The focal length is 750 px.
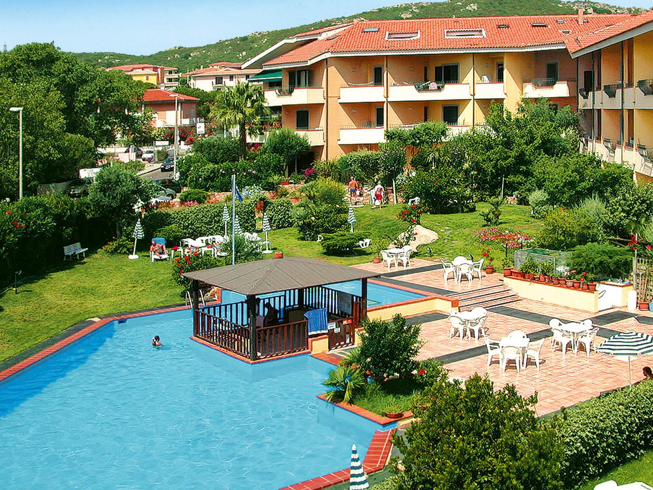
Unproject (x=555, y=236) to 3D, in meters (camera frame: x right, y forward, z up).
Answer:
(8.53, 27.42, 0.33)

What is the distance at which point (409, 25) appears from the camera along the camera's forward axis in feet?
176

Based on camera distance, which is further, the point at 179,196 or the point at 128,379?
the point at 179,196

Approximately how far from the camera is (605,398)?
44.3 feet

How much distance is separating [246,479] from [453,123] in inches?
1565

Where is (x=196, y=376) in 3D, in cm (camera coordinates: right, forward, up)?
(-342, 2000, -346)

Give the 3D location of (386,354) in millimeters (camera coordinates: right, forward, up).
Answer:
(1382, 17227, -2510)

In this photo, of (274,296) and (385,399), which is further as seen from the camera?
(274,296)

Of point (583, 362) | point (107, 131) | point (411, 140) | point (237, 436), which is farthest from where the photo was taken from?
point (107, 131)

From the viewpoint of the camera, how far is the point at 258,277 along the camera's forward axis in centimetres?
2093

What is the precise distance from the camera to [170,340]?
23318mm

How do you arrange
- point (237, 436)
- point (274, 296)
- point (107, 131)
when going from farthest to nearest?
point (107, 131) > point (274, 296) > point (237, 436)

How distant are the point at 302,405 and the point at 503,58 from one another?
37679 millimetres

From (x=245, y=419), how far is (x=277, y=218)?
863 inches

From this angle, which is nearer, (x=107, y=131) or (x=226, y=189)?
(x=226, y=189)

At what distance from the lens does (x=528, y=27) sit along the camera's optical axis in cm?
5111

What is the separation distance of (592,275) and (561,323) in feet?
11.2

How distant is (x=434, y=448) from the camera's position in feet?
33.1

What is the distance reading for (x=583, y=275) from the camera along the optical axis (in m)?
24.6

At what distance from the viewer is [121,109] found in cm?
7142

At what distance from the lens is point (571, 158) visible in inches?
1326

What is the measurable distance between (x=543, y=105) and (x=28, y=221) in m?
28.9

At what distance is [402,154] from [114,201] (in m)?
17.9
